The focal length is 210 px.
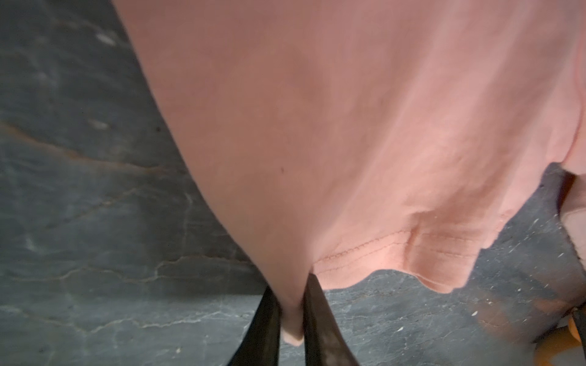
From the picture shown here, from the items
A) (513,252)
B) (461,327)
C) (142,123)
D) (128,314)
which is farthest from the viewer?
(461,327)

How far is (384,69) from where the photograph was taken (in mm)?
63

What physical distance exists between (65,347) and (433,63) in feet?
0.524

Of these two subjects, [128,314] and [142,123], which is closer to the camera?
[142,123]

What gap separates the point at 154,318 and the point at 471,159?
14.6 cm

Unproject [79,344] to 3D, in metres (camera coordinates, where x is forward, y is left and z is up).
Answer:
(0.077, 0.080, -0.059)

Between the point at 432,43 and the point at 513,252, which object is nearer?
the point at 432,43

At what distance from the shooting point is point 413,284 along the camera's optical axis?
0.131m

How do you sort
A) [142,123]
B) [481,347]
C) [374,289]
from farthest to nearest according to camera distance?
1. [481,347]
2. [374,289]
3. [142,123]

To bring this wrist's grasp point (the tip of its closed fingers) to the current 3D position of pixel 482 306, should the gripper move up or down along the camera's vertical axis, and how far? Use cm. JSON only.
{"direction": "down", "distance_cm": 6.3}

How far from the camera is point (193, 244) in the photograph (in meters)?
0.073

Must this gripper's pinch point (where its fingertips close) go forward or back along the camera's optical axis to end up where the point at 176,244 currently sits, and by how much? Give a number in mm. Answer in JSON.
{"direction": "back", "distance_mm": 23}

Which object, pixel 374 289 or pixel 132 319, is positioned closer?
pixel 132 319

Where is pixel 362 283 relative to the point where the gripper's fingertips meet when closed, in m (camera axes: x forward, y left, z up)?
(0.019, -0.040, -0.005)

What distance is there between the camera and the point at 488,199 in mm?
97

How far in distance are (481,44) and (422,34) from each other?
0.024m

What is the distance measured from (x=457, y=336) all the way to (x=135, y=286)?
0.932 ft

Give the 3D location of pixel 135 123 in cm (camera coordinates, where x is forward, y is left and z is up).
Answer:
(5.3, 4.1, 1.3)

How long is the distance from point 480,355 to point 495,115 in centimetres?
34.4

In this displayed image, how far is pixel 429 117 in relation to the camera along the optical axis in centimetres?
7.5

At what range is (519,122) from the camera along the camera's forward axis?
3.31 inches

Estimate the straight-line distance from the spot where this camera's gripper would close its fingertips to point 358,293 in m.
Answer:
0.046

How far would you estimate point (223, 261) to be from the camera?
80 mm

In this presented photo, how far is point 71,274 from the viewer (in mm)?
65

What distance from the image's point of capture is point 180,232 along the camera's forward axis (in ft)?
0.228

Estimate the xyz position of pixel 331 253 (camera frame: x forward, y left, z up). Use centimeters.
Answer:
(9.4, -1.8, -3.3)
